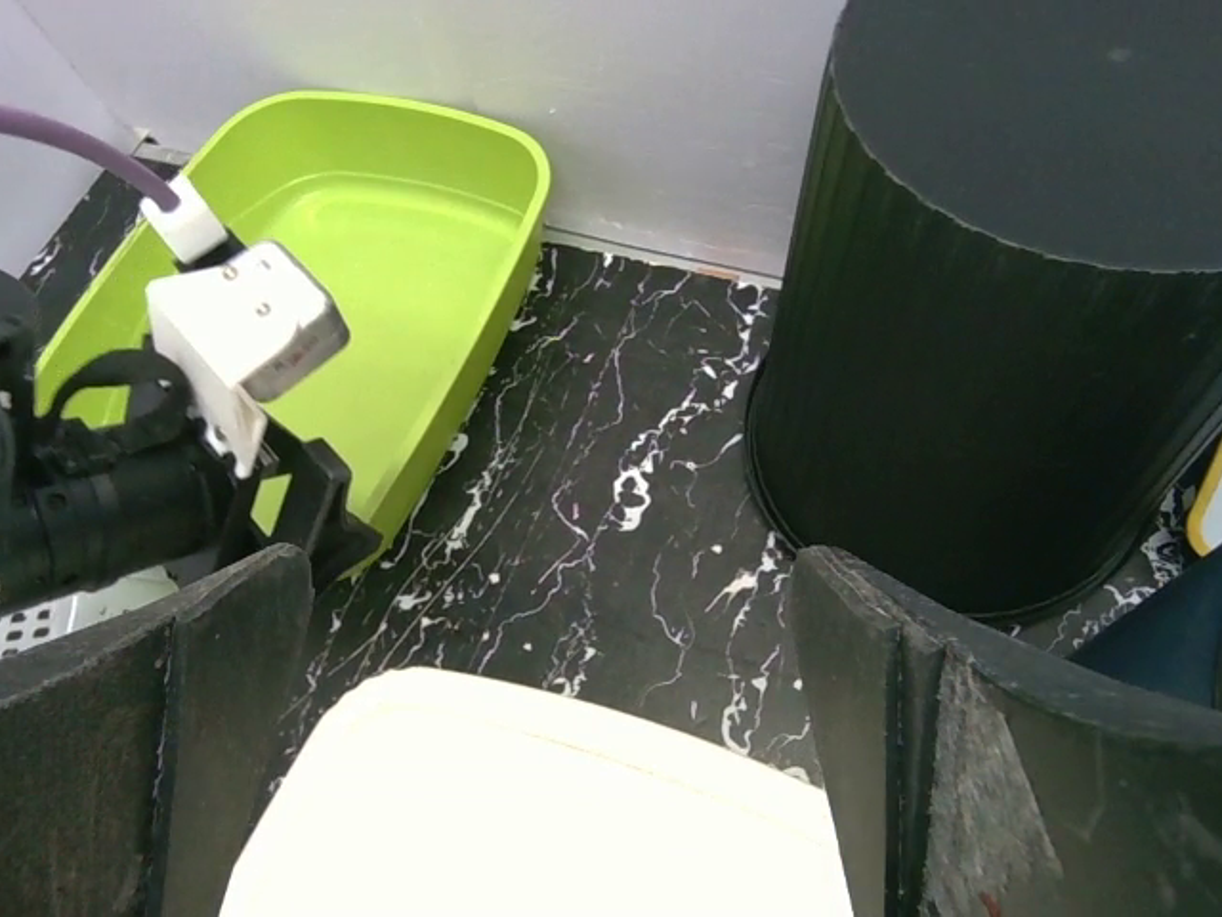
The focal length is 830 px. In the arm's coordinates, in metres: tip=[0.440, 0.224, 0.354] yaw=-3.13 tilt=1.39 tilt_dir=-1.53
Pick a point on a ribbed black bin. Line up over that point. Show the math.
Ribbed black bin: at (1100, 195)
Spot straight below the gripper: (635, 727)
Gap right in the picture: about 0.151 m
Gap up in the picture: about 0.126 m
Picture right, in the arm's axes = (cos(yaw), sin(yaw)) = (cos(-3.13), sin(-3.13)) = (-1.000, -0.012)
Picture up, in the arm's axes = (-sin(yaw), cos(yaw)) = (0.012, -1.000)
Move = gap right * picture right + gap up * picture up = 0.151 * (-1.000, -0.012) + 0.126 * (0.012, -1.000) = (-0.149, -0.128) m
Goal = tip + move = (0.440, 0.224) + (-0.149, -0.128) = (0.291, 0.096) m
Length of the move = sqrt((-0.149)^2 + (-0.128)^2) = 0.196 m
Already lined up (within 0.02 m)? 0.196 >= 0.02, so no
